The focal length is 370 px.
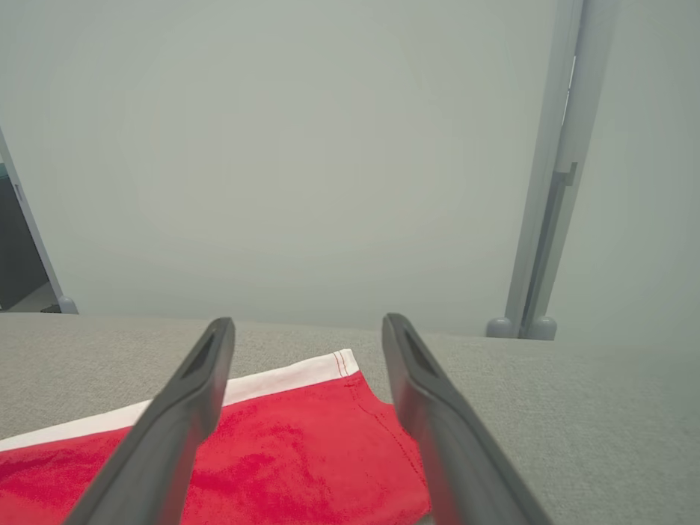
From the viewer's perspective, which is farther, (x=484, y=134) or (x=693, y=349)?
(x=693, y=349)

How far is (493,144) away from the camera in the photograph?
0.564 meters

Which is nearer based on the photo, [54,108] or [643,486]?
[643,486]

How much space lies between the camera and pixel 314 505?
0.190 m

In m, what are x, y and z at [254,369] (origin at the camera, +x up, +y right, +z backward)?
(-0.097, -0.087, -0.322)

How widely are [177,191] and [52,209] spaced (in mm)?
291

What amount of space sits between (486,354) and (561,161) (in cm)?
35.0

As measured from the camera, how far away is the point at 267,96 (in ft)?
1.863

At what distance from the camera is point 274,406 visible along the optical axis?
259 mm

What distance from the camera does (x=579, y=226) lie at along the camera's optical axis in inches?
23.45

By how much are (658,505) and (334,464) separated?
185mm

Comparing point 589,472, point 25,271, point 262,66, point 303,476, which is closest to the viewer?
point 303,476

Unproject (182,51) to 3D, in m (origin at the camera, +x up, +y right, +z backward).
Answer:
(0.319, -0.254, -0.554)

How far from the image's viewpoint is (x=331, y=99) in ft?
1.844

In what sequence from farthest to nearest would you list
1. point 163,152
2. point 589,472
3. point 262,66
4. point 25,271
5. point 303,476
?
point 25,271, point 163,152, point 262,66, point 589,472, point 303,476

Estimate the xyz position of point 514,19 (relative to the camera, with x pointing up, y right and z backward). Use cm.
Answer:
(30.4, 20.3, -50.9)

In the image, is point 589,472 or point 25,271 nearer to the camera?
point 589,472

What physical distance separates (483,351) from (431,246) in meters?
0.285

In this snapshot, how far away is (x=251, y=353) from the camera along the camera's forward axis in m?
0.349

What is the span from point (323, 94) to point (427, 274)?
327 mm

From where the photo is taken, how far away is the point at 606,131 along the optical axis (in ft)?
1.785

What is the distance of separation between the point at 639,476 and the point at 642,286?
48.0 cm

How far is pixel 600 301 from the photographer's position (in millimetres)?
635
